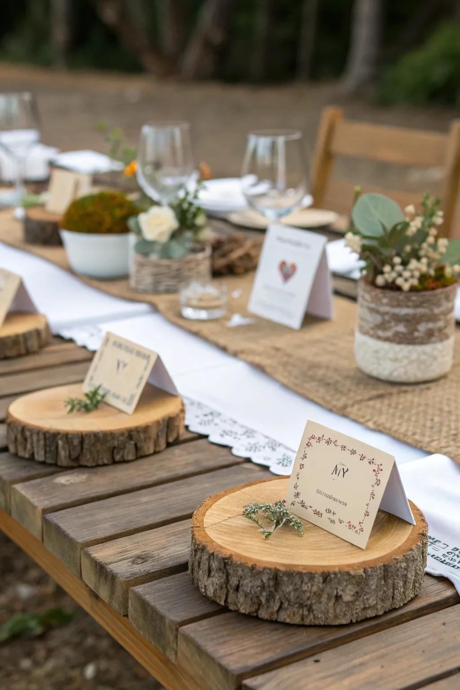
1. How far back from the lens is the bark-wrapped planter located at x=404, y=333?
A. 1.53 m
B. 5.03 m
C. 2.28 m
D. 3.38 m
A. 1.53 m
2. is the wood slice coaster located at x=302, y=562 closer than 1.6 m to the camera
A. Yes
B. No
A. Yes
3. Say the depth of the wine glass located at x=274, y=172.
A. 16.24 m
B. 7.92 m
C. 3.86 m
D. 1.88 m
D. 1.88 m
